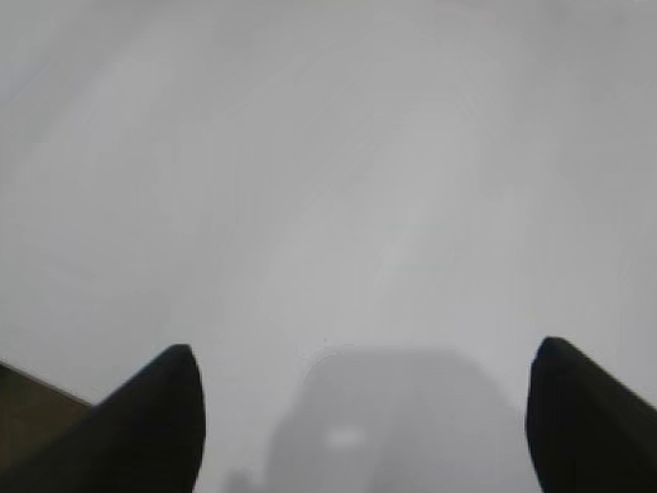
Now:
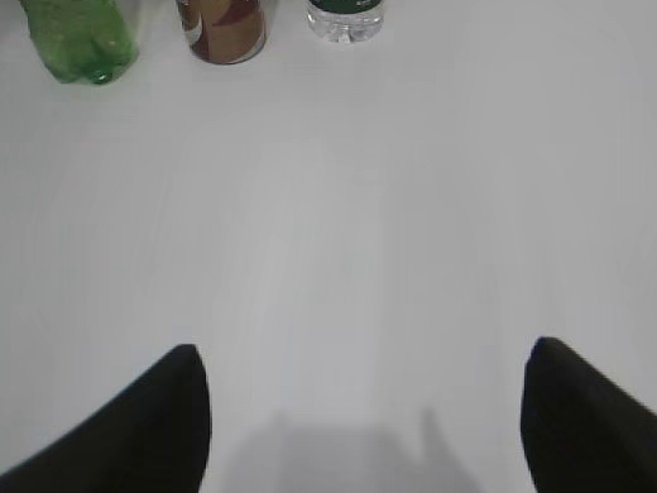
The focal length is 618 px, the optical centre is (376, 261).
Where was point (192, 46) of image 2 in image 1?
out of view
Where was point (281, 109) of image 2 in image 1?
[501, 49]
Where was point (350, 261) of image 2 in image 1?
[528, 235]
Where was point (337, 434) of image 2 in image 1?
[464, 410]
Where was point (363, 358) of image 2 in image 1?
[512, 342]
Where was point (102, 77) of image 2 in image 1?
out of view
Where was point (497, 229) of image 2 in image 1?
out of view
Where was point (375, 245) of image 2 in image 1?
[560, 227]
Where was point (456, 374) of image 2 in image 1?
hidden
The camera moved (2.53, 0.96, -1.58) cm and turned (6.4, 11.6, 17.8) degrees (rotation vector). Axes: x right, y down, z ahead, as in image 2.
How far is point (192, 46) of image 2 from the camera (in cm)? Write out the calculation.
In image 1: out of view, so can't triangulate
Estimated depth ≈ 42.6 cm
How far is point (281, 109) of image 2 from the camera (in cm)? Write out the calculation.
In image 1: (501, 49)
Lens distortion: small
With the camera's turn undone = (501, 49) rotated by (-6.4, -11.6, -17.8) degrees = (317, 117)
Parallax in x = 317 - 281 = 36 px
Pixels from centre = 317 - 376 = -59 px
Depth = (focal length × move right - pixels from centre × move ahead) / parallax = (618 × 2.53 - (-59) × (-1.58)) / 36 = (1563.54 - 93.22) / 36 = 1470.32 / 36 = 40.8 cm
